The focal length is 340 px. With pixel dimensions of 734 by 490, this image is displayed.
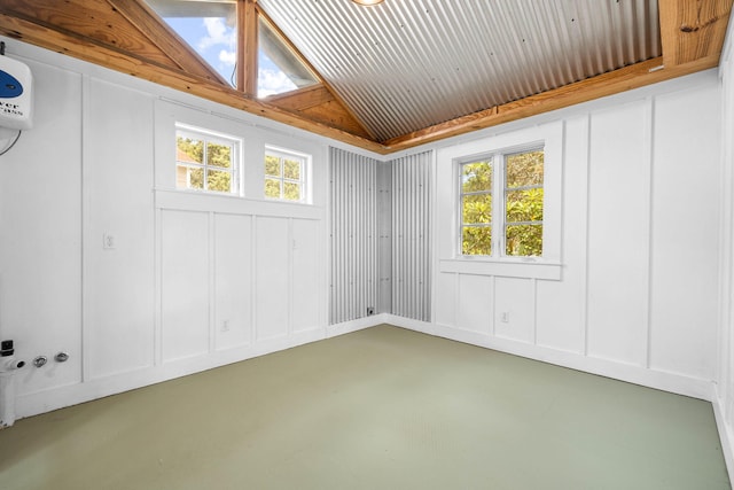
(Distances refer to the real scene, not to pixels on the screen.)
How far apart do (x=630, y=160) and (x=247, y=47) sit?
3884 mm

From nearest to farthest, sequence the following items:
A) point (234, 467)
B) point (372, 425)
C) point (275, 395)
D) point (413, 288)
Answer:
point (234, 467), point (372, 425), point (275, 395), point (413, 288)

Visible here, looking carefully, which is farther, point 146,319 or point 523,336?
point 523,336

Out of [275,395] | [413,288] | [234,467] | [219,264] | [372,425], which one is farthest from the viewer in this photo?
[413,288]

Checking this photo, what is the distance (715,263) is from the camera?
101 inches

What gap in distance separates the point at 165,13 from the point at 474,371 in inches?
175

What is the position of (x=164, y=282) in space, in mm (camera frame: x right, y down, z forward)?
(-1781, 333, 2957)

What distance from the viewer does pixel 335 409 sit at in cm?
243

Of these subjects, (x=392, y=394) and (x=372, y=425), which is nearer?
(x=372, y=425)

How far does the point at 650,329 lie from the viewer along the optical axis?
2818 millimetres

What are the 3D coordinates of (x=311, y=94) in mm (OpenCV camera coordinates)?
(-720, -1945, 4352)

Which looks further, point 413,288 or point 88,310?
point 413,288

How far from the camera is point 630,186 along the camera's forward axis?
2.94m

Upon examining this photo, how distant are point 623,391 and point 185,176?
424cm

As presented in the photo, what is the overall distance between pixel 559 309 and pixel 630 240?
880mm

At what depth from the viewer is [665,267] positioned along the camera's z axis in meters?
2.76

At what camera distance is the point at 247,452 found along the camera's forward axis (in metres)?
1.91

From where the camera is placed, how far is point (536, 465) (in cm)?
181

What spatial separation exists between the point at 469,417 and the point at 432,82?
3.42 m

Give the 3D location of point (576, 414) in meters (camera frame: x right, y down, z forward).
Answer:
(1.47, 1.19, 2.36)

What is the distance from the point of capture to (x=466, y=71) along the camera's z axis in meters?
3.58

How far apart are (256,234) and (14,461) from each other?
7.58ft

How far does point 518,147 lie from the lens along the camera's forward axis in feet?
12.0
